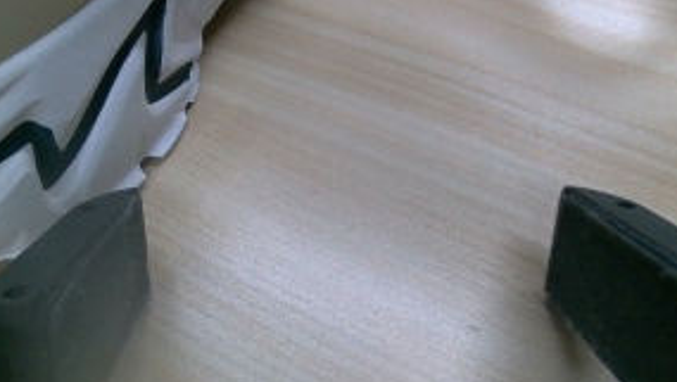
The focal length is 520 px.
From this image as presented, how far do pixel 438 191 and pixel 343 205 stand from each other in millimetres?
22

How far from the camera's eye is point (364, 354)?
0.101 meters

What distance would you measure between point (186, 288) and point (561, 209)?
72mm

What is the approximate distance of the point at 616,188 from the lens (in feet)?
0.388

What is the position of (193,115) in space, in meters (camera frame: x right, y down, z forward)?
(-0.035, -0.018, 0.122)

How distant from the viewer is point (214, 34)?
0.134 m

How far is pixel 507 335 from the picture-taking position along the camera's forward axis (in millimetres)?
102

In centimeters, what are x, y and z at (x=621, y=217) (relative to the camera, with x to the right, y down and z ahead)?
(4.1, 0.4, 7.8)

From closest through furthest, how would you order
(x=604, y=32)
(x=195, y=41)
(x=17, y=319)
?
(x=17, y=319) → (x=195, y=41) → (x=604, y=32)

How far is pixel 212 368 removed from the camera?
98 mm

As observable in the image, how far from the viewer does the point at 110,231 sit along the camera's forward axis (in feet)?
0.245

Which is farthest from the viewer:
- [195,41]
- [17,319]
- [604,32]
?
[604,32]

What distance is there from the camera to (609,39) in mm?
139

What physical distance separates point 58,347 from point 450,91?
0.102 m

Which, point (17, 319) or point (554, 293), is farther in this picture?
point (554, 293)

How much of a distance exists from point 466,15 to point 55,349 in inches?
4.93

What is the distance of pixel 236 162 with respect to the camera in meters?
0.117

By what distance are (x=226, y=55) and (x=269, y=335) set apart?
71 millimetres

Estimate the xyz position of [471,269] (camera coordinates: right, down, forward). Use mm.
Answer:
(27, 16, 109)

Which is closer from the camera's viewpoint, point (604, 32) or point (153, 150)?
point (153, 150)

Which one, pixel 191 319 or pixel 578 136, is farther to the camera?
pixel 578 136

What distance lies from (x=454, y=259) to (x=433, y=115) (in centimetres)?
3.7

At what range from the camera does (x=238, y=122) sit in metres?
0.121
